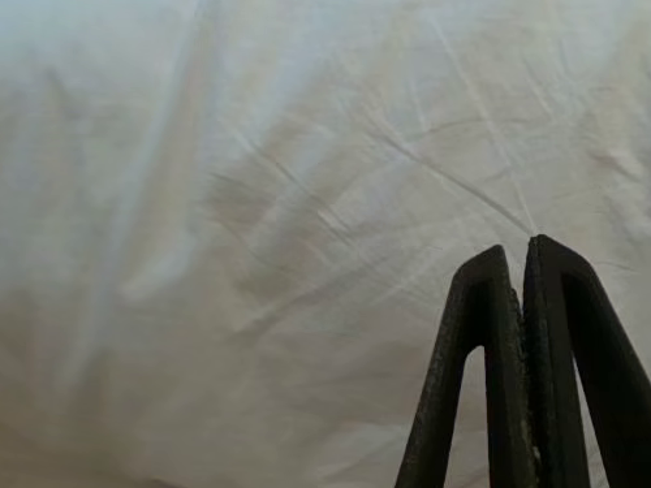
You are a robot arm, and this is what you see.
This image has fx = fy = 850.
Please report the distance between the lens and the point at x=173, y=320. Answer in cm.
53.8

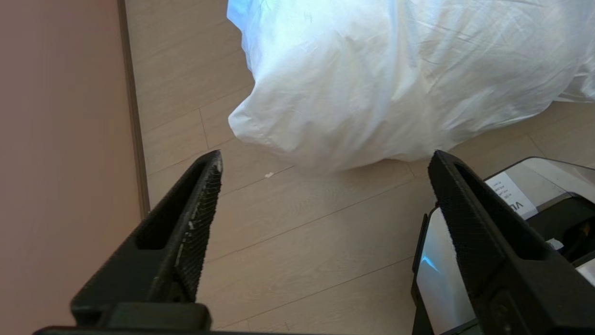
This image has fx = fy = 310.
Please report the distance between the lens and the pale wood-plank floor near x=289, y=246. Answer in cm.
95.5

